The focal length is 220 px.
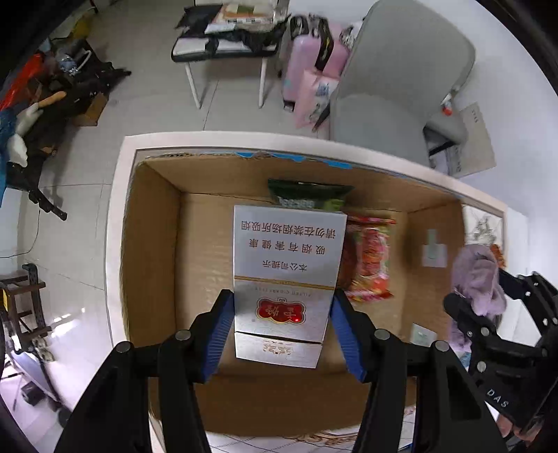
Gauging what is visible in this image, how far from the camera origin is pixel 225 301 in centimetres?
10.0

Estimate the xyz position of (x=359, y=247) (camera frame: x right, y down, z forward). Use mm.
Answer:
(92, 12, 235)

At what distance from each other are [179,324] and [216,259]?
0.331 feet

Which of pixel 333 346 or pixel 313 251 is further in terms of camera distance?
pixel 333 346

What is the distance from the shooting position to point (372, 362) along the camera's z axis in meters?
0.06

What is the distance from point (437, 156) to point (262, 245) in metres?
1.35

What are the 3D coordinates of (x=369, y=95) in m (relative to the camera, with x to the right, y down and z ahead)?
(0.319, -0.505, 0.596)

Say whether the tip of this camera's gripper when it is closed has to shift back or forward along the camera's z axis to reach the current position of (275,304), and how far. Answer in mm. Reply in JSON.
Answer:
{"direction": "back", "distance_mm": 29}

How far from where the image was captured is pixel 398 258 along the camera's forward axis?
27.7cm

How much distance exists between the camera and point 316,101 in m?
0.77

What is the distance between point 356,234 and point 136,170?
23.3cm

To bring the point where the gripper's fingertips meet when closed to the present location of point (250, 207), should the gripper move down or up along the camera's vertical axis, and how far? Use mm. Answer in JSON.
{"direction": "up", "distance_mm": 48}

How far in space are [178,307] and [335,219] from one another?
9.25 inches

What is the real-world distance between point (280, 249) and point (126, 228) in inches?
5.19

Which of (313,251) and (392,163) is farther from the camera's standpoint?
(392,163)

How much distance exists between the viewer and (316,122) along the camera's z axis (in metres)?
0.95

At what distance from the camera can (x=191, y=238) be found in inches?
9.64

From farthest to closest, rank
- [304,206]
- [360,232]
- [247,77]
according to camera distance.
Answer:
[247,77]
[360,232]
[304,206]

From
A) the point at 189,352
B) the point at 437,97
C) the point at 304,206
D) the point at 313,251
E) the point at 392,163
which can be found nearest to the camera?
the point at 189,352

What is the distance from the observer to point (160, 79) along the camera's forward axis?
0.93m

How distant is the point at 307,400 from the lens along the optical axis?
0.651 feet

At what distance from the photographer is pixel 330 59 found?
0.60 meters

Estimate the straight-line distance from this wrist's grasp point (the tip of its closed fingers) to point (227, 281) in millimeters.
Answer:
136

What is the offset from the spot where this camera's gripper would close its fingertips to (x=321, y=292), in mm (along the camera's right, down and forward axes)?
(19, -9, -35)

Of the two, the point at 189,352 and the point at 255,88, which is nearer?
the point at 189,352

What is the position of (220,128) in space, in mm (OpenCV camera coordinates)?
(-307, -560, 977)

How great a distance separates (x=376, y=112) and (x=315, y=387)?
2.620 feet
